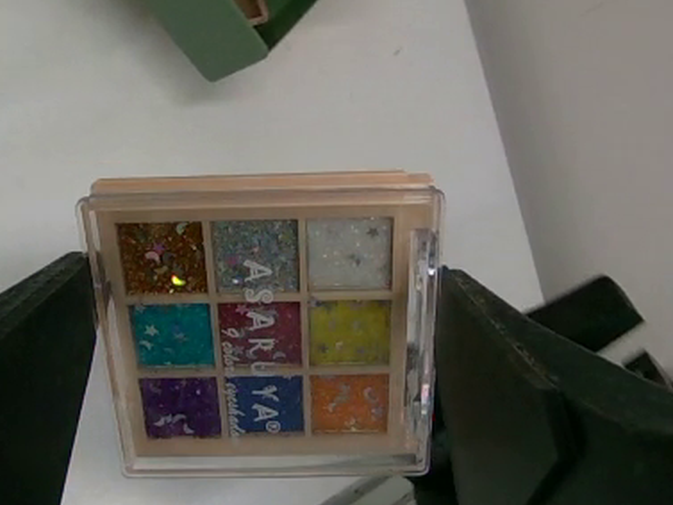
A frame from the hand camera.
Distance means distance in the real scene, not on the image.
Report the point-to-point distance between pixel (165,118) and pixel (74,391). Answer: 0.380 meters
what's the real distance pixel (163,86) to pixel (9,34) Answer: 0.107 meters
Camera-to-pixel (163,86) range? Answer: 0.484 meters
